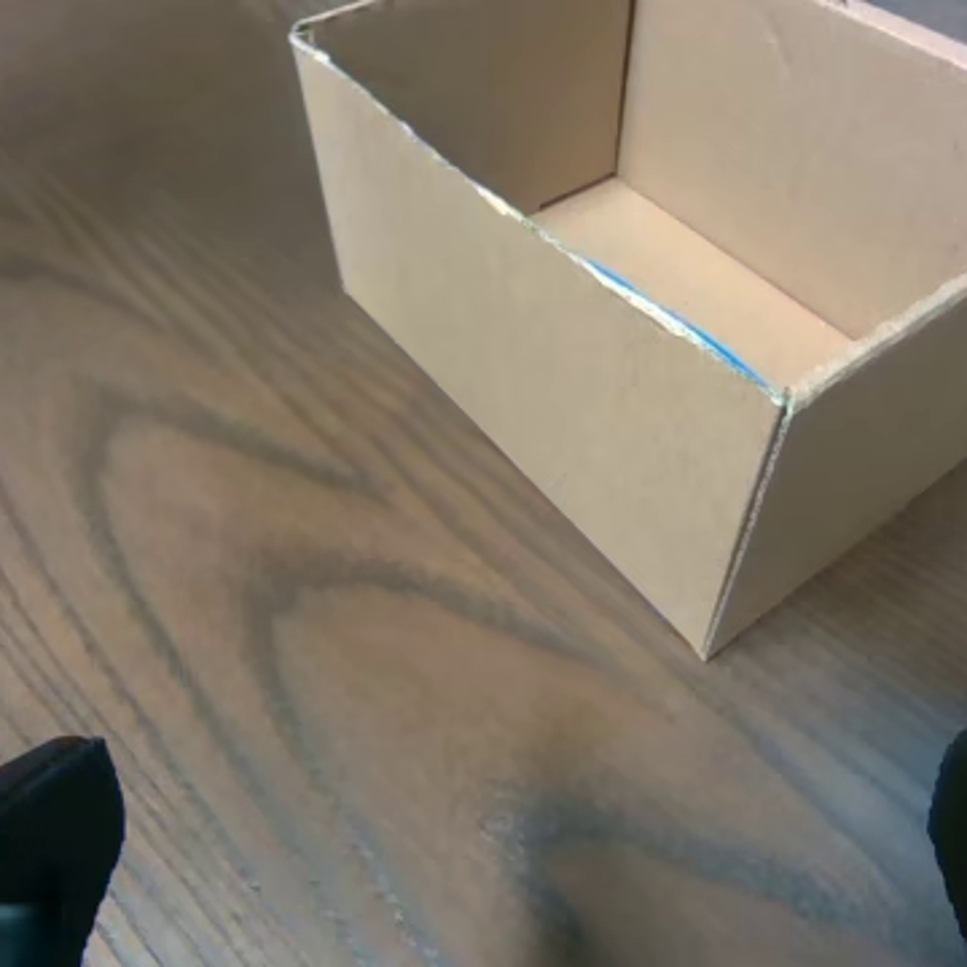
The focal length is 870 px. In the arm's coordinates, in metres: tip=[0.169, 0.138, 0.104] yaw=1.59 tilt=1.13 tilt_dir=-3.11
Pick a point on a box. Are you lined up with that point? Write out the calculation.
Box: pixel (734, 226)
Spot straight below the gripper: below the picture
Offset right in the picture ~ 0.078 m
Offset up in the picture ~ 0.253 m
Picture right, in the arm's axes = (cos(yaw), sin(yaw)) = (cos(1.59), sin(1.59)) = (-0.019, 1.000)
Picture up, in the arm's axes = (-sin(yaw), cos(yaw)) = (-1.000, -0.019)
Move = offset right * picture right + offset up * picture up = 0.078 * (-0.019, 1.000) + 0.253 * (-1.000, -0.019) = (-0.254, 0.073) m
Goal = tip + move = (0.169, 0.138) + (-0.254, 0.073) = (-0.085, 0.211) m
Length of the move = sqrt((-0.254)**2 + 0.073**2) = 0.264 m
Lined up (within 0.02 m)? 0.264 >= 0.02, so no
